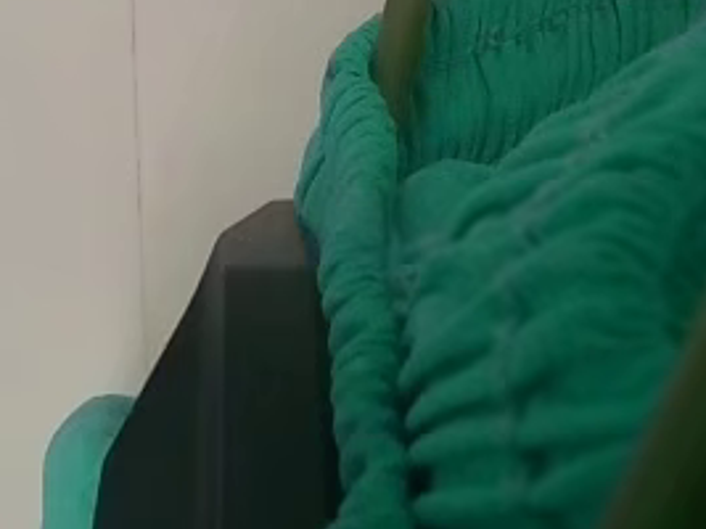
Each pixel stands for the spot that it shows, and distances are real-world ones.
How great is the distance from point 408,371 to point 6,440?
0.233 metres

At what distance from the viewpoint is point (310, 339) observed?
70 millimetres

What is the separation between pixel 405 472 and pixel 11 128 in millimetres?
252

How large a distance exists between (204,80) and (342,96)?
0.590ft

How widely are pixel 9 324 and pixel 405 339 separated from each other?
0.768ft

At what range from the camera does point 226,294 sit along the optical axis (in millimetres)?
71

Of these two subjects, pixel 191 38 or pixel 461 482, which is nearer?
pixel 461 482

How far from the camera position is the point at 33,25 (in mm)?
295

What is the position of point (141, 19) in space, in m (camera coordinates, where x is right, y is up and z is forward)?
(-0.059, 0.068, 0.280)

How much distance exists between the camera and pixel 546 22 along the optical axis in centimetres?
11.5

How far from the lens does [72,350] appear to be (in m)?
0.275

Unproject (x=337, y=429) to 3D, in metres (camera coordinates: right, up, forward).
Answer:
(-0.001, -0.010, 0.068)

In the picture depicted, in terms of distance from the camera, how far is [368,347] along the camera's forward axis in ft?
0.231

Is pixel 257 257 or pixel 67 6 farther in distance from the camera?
pixel 67 6

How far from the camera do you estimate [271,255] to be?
7.5 centimetres

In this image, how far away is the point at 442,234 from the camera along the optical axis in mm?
77

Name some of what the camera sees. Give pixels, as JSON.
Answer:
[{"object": "gathered waistband", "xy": [519, 271]}]
